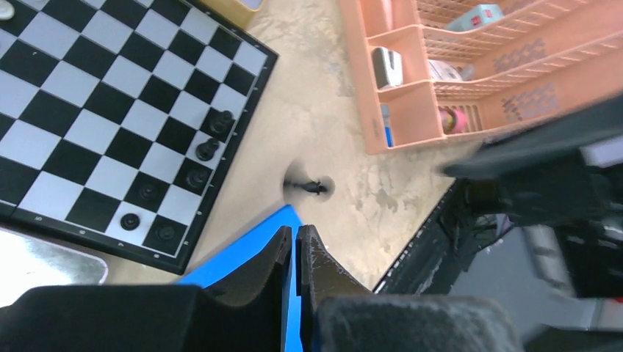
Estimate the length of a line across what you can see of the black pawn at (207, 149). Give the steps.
Physical size ≈ 2.4 cm
Edge pixels: (197, 156), (218, 144)
Size in pixels = √((218 - 197)² + (156 - 144)²) = 24 px
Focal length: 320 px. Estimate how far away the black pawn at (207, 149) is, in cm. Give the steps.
Distance from the camera = focal length × physical size / size in pixels = 320 × 2.4 / 24 = 32.0 cm
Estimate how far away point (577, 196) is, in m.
0.179
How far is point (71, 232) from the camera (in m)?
0.264
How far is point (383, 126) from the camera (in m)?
0.456
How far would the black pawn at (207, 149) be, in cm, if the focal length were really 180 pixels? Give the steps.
Distance from the camera = focal length × physical size / size in pixels = 180 × 2.4 / 24 = 18.0 cm
